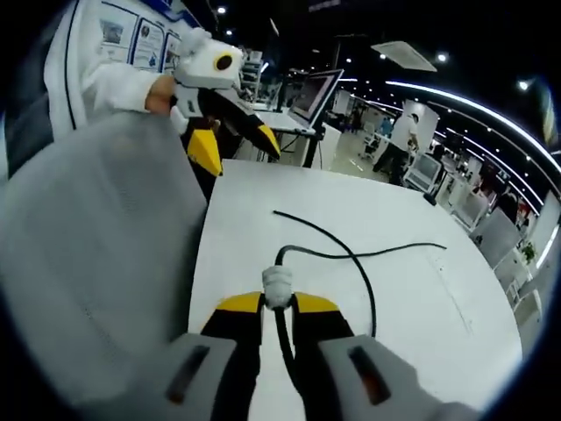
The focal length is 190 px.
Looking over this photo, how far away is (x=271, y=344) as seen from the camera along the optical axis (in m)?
0.192

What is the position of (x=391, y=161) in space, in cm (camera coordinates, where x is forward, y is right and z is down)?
(341.8, 244.1, -108.1)

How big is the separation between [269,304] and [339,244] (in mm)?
299

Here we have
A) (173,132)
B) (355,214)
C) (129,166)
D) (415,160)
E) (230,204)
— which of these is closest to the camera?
(129,166)

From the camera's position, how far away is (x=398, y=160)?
3.002m

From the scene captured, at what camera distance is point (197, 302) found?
217mm

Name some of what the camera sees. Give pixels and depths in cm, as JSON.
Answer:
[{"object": "gland", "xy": [278, 286], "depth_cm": 11.8}]

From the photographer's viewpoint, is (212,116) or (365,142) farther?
(365,142)

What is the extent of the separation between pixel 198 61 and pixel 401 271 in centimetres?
51.4

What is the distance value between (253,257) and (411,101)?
22.576 feet

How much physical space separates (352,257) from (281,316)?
286mm

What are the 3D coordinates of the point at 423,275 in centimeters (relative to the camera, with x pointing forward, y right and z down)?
(33.1, 35.3, 15.9)

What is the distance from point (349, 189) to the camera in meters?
0.618

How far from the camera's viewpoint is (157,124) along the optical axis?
0.800 ft

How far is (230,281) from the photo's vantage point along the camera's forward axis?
25.7cm

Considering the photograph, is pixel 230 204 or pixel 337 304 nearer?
pixel 337 304

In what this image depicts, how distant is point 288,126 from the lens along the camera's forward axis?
56.6 cm

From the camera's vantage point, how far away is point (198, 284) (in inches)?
9.43
